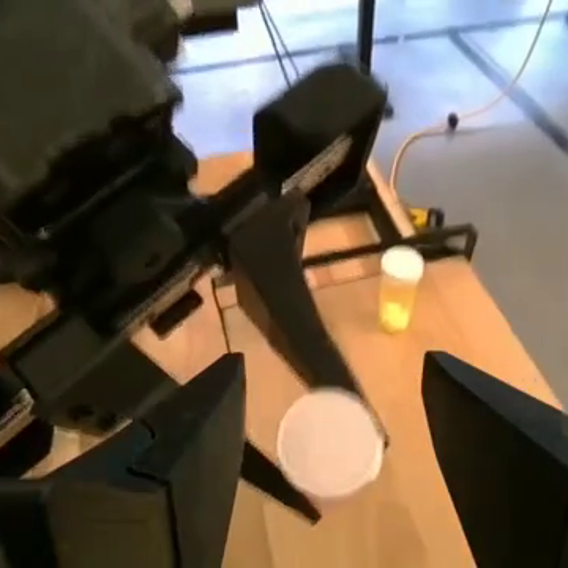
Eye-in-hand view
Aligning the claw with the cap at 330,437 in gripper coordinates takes 0.1 centimetres to the left and 2.6 centimetres down.
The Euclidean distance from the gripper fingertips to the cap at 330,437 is 2.9 centimetres.
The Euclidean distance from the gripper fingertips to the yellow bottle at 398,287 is 23.3 centimetres.
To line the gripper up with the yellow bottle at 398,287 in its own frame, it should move 5.7 centimetres to the right and 6.4 centimetres down.
